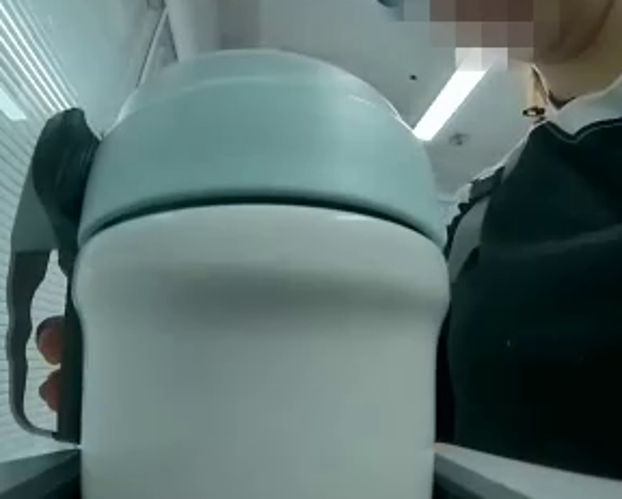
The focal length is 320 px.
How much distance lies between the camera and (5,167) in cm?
42.3

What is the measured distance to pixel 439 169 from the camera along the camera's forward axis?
331.3 cm

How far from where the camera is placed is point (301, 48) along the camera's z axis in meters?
2.44

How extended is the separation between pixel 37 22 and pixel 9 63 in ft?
0.43

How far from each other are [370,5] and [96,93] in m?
2.13

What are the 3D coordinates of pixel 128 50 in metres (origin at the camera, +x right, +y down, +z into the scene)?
(-0.552, -0.668, 0.884)

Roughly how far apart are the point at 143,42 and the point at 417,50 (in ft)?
7.24

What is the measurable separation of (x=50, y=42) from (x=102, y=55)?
24.6 centimetres

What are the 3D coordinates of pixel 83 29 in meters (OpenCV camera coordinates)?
(-0.521, -0.571, 0.615)

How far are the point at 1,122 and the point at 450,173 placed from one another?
3603 millimetres

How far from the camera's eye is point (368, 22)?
87.92 inches

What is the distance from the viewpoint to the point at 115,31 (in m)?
0.78

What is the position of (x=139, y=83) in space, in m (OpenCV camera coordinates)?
(-0.568, -0.604, 0.993)

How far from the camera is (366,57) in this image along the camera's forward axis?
2.53 metres

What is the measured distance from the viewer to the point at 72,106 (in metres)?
0.62

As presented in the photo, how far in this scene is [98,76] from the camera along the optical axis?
722 mm

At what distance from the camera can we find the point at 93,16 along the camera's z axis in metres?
0.65
